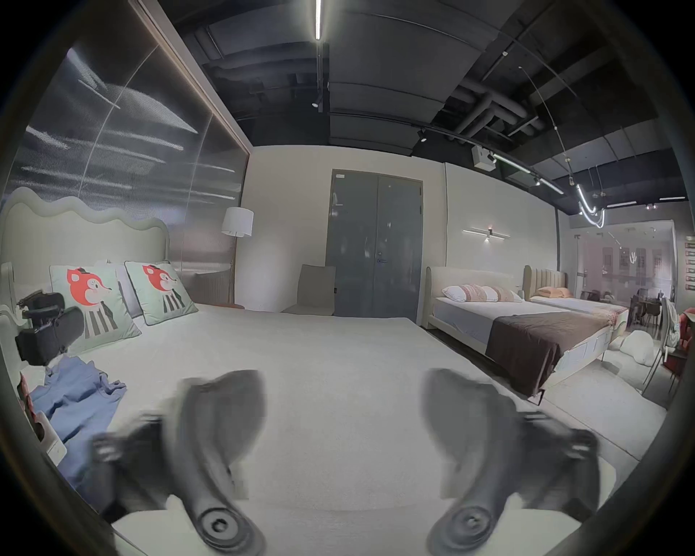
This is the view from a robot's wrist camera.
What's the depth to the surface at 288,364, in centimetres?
Maybe 63.2 cm.
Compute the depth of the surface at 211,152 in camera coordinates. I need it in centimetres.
It's roughly 175.9 cm from the lens.
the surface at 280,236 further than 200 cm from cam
yes
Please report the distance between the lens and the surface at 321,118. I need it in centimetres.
I'd estimate 275.9 cm.
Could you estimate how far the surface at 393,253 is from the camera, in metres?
About 2.987 m from the camera.
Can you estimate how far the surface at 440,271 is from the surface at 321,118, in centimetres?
Roughly 315.9 cm in a straight line.
